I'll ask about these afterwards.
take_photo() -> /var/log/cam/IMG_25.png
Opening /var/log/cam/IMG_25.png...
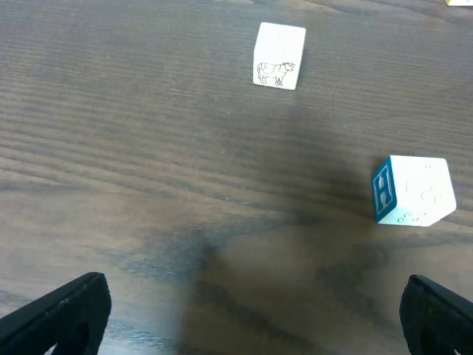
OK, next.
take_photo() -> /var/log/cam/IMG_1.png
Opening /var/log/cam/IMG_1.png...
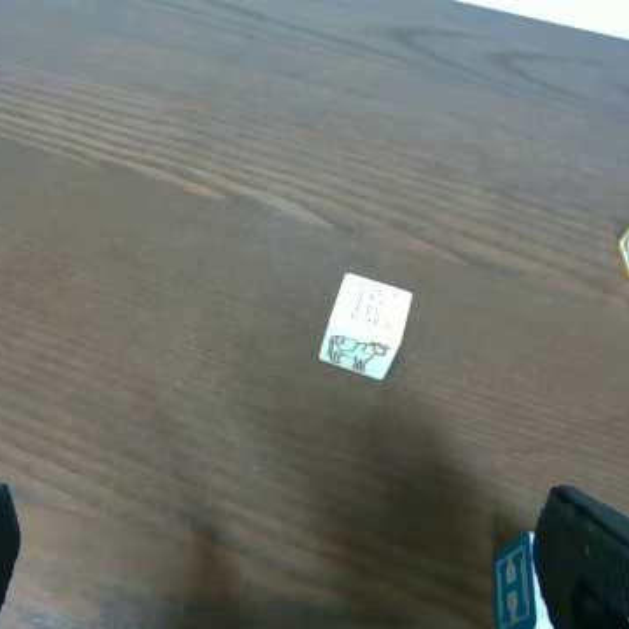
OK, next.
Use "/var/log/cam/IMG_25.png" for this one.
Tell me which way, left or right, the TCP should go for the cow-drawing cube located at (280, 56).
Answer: Right
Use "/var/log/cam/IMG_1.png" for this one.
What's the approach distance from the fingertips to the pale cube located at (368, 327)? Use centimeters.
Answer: 13.5 cm
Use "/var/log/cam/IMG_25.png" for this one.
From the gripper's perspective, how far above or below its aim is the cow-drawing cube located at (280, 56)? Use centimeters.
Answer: Up by 5.2 cm
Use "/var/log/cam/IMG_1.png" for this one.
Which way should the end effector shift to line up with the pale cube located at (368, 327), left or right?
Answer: Right
